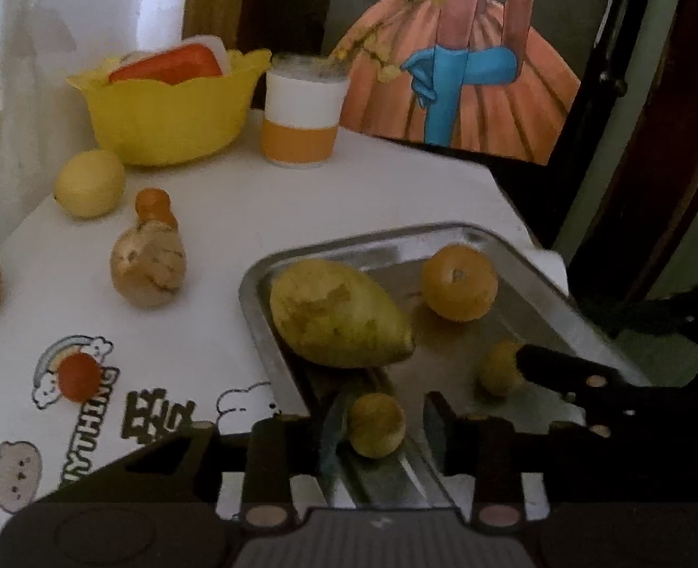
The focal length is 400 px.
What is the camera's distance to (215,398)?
0.594 feet

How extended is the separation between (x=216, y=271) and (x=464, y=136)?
71.4 centimetres

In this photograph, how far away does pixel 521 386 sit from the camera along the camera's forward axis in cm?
20.7

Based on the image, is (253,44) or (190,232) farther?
(253,44)

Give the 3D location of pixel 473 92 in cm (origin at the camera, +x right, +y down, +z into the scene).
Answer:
(25.0, -40.4, 73.0)

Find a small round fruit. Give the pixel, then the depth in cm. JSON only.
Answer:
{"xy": [377, 432], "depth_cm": 15.6}

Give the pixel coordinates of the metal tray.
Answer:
(273,330)

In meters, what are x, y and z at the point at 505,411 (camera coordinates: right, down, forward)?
(0.084, 0.068, 0.194)

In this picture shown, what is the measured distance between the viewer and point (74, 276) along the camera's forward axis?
0.226 m

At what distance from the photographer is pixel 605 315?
0.551 feet

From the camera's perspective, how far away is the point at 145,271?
196 mm

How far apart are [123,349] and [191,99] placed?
21.3 centimetres

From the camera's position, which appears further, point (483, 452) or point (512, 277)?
point (512, 277)

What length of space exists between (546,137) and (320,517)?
985mm

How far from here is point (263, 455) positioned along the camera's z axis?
0.084 m

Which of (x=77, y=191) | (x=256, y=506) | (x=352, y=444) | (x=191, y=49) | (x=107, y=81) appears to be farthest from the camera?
(x=107, y=81)

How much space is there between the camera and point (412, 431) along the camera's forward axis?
0.181 m

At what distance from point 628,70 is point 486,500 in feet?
3.585

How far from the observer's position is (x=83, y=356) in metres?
0.162
